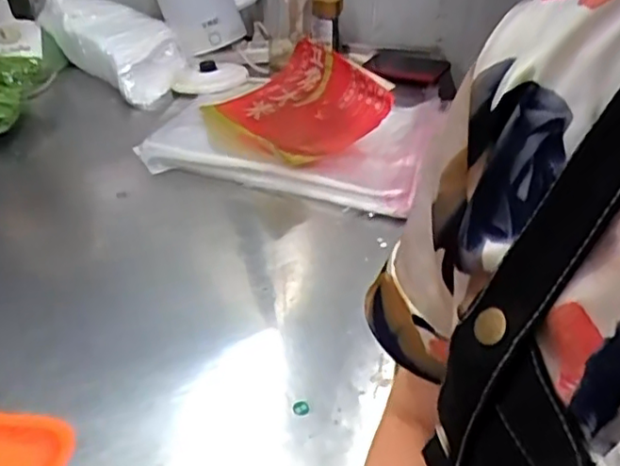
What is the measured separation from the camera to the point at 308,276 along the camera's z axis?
2.759 ft

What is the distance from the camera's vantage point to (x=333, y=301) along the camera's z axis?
0.816m

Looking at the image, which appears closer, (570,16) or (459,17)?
(570,16)

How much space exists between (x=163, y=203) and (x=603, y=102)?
34.04 inches

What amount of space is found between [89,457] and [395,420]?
351 mm

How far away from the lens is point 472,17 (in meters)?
1.351

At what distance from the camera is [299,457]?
0.640 metres

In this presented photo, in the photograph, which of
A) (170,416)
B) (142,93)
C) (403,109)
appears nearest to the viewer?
(170,416)

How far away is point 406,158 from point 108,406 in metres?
0.565

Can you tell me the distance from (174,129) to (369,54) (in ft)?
1.572

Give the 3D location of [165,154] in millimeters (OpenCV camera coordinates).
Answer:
(-246, -134, 1090)

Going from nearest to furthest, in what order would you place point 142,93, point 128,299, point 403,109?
1. point 128,299
2. point 403,109
3. point 142,93

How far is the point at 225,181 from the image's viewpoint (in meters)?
1.046

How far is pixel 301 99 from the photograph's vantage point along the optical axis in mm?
1144

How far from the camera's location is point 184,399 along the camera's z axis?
0.706 metres

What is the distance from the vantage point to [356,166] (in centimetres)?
98.5

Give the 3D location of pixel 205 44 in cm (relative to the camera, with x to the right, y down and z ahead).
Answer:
(-21.6, -39.0, 133.1)

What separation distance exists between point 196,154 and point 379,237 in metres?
0.368

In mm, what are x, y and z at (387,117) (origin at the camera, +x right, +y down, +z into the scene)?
(124, -185, 1027)

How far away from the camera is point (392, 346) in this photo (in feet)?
1.209

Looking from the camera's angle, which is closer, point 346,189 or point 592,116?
point 592,116

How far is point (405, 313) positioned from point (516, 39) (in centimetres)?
16.3

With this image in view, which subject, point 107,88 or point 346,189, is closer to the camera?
point 346,189
